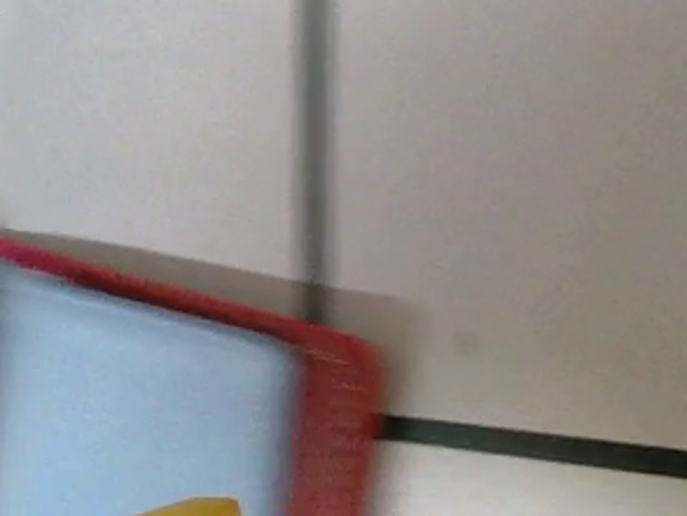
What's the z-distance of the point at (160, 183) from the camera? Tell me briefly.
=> In camera coordinates, the point at (160, 183) has a depth of 6.1 in.
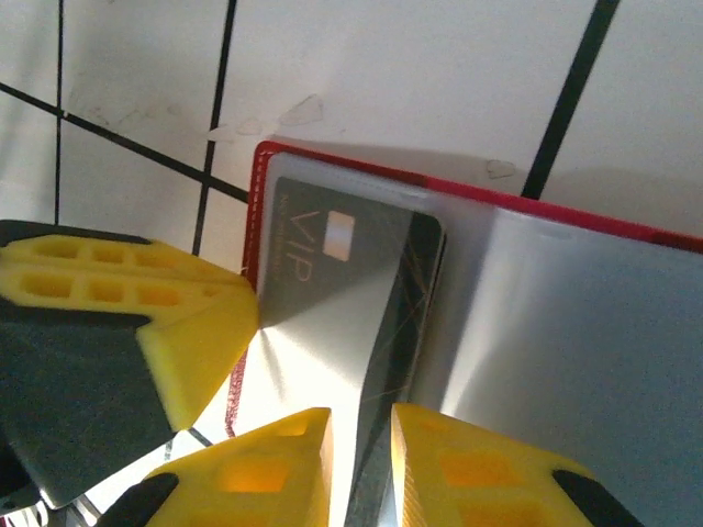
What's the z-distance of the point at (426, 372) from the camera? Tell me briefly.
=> In camera coordinates, the point at (426, 372) has a depth of 4.1 in.
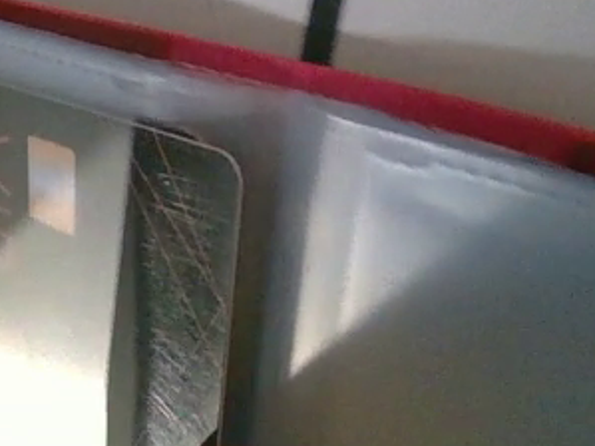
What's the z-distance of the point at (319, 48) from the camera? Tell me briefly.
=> In camera coordinates, the point at (319, 48) has a depth of 3.3 in.
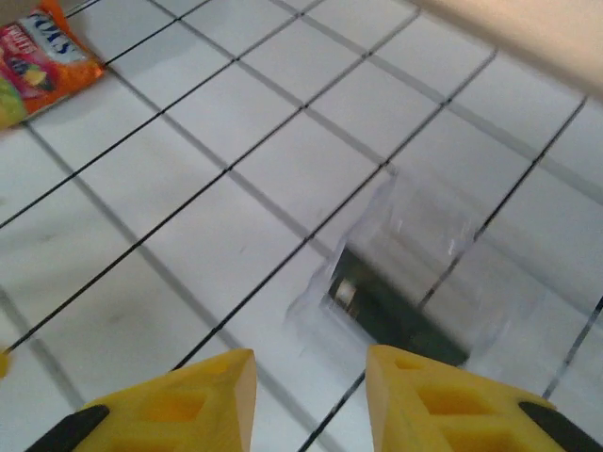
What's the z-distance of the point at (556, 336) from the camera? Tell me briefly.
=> In camera coordinates, the point at (556, 336) has a depth of 10.5 in.
